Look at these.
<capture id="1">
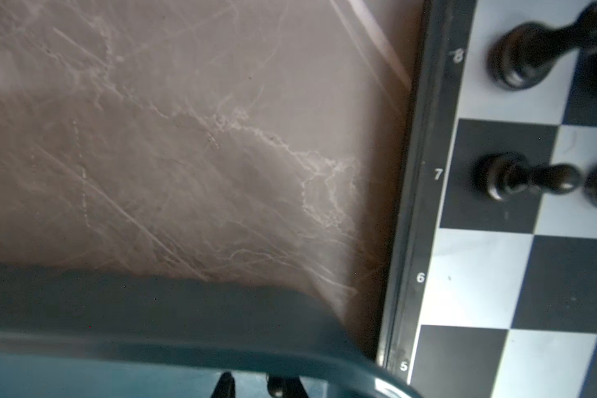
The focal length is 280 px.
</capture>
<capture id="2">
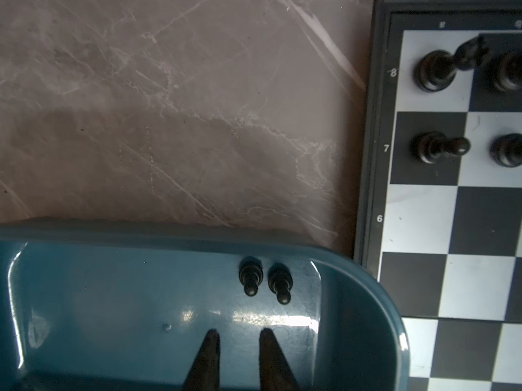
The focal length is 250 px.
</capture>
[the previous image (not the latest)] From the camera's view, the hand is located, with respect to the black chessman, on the left.
